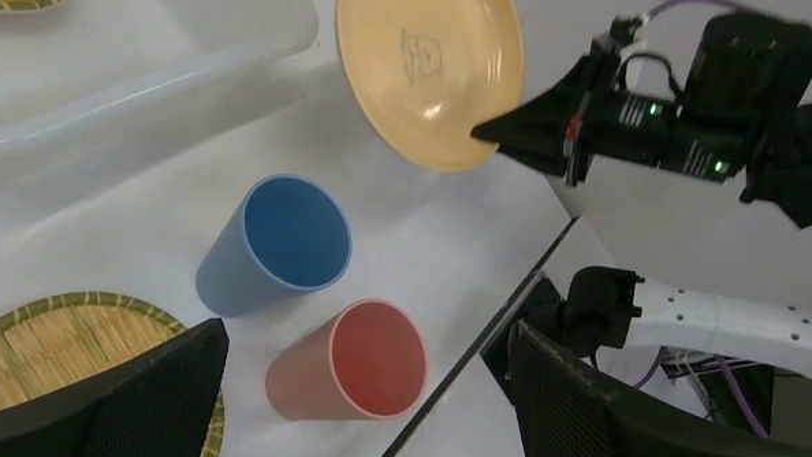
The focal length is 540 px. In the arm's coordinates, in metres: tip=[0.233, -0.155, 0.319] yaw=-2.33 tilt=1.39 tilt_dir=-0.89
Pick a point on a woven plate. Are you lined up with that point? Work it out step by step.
Woven plate: at (59, 341)
Spot straight below the gripper: (118, 449)
Error right in the image ~ -0.055 m
Error up in the image ~ 0.064 m
Image right, in the arm's axes = (cos(yaw), sin(yaw)) = (cos(-2.33), sin(-2.33)) = (-0.688, -0.725)
Image up, in the arm's axes = (-sin(yaw), cos(yaw)) = (0.725, -0.688)
Move = error right * image right + error up * image up = -0.055 * (-0.688, -0.725) + 0.064 * (0.725, -0.688) = (0.084, -0.004) m
New position = tip + move = (0.233, -0.155) + (0.084, -0.004) = (0.317, -0.159) m
Distance to move = sqrt(0.084**2 + (-0.004)**2) = 0.084 m
Lined up (within 0.02 m)? 0.084 >= 0.02, so no
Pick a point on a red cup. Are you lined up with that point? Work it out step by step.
Red cup: at (360, 368)
Spot straight below the gripper: (118, 449)
Error right in the image ~ 0.163 m
Error up in the image ~ 0.074 m
Image right, in the arm's axes = (cos(yaw), sin(yaw)) = (cos(-2.33), sin(-2.33)) = (-0.688, -0.725)
Image up, in the arm's axes = (-sin(yaw), cos(yaw)) = (0.725, -0.688)
Move = error right * image right + error up * image up = 0.163 * (-0.688, -0.725) + 0.074 * (0.725, -0.688) = (-0.058, -0.169) m
New position = tip + move = (0.233, -0.155) + (-0.058, -0.169) = (0.175, -0.324) m
Distance to move = sqrt((-0.058)**2 + (-0.169)**2) = 0.179 m
Lined up (within 0.02 m)? 0.179 >= 0.02, so no
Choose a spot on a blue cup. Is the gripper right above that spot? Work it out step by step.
Blue cup: at (283, 248)
Spot straight below the gripper: (118, 449)
Error right in the image ~ 0.081 m
Error up in the image ~ 0.160 m
Image right, in the arm's axes = (cos(yaw), sin(yaw)) = (cos(-2.33), sin(-2.33)) = (-0.688, -0.725)
Image up, in the arm's axes = (-sin(yaw), cos(yaw)) = (0.725, -0.688)
Move = error right * image right + error up * image up = 0.081 * (-0.688, -0.725) + 0.160 * (0.725, -0.688) = (0.060, -0.169) m
New position = tip + move = (0.233, -0.155) + (0.060, -0.169) = (0.293, -0.324) m
Distance to move = sqrt(0.060**2 + (-0.169)**2) = 0.179 m
Lined up (within 0.02 m)? 0.179 >= 0.02, so no
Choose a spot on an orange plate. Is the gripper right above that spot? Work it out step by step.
Orange plate: at (429, 36)
Spot straight below the gripper: (118, 449)
Error right in the image ~ 0.134 m
Error up in the image ~ 0.322 m
Image right, in the arm's axes = (cos(yaw), sin(yaw)) = (cos(-2.33), sin(-2.33)) = (-0.688, -0.725)
Image up, in the arm's axes = (-sin(yaw), cos(yaw)) = (0.725, -0.688)
Move = error right * image right + error up * image up = 0.134 * (-0.688, -0.725) + 0.322 * (0.725, -0.688) = (0.141, -0.319) m
New position = tip + move = (0.233, -0.155) + (0.141, -0.319) = (0.374, -0.474) m
Distance to move = sqrt(0.141**2 + (-0.319)**2) = 0.349 m
Lined up (within 0.02 m)? 0.349 >= 0.02, so no
